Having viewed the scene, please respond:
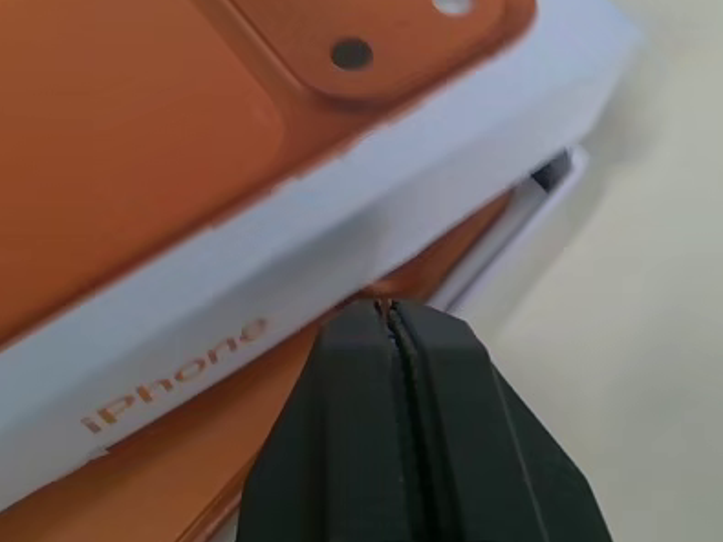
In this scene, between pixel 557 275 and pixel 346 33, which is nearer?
pixel 346 33

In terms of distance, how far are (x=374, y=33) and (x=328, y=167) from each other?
0.027 meters

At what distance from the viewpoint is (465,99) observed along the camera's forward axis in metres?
0.113

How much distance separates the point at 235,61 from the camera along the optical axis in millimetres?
115

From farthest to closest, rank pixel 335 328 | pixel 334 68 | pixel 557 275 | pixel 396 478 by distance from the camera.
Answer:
pixel 557 275
pixel 334 68
pixel 335 328
pixel 396 478

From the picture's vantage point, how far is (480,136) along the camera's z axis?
112mm

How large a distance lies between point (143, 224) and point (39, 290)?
0.66 inches

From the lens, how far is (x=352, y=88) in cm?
11.3

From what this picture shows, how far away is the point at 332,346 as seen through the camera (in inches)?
3.07

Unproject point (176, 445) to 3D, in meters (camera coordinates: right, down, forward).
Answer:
(-0.030, 0.028, 0.115)

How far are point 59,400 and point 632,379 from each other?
11.5 cm

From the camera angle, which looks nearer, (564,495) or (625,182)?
(564,495)

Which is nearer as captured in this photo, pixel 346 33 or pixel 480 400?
pixel 480 400

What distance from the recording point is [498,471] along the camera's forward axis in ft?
0.208

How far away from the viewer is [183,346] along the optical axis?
0.332 ft

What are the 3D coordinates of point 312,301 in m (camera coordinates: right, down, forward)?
(-0.008, 0.005, 0.115)

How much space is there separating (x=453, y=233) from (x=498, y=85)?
0.099 feet

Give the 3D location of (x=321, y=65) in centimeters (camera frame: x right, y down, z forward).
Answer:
(-0.7, -3.3, 11.5)

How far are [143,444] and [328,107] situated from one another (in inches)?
2.40

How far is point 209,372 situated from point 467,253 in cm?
5.3

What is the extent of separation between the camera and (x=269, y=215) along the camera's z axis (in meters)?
0.102

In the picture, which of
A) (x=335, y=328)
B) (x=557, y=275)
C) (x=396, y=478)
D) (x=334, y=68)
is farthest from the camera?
(x=557, y=275)

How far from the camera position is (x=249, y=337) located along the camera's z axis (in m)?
0.112
